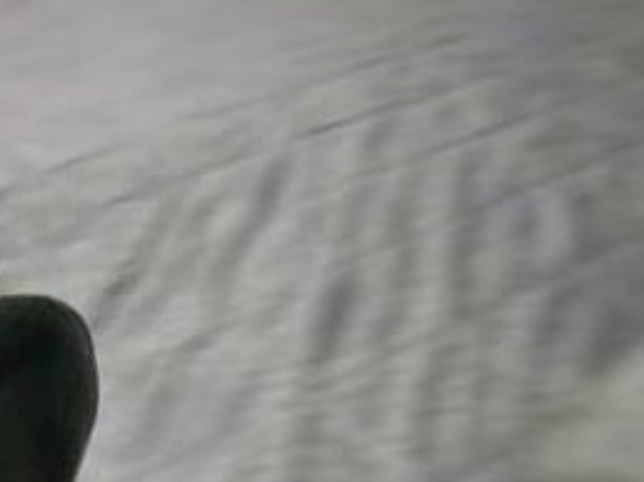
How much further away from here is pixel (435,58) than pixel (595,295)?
355 mm
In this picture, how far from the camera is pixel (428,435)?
496 mm
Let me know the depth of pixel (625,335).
551 mm
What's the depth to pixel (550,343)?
553 mm
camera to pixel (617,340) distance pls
550 mm
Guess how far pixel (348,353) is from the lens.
564 mm
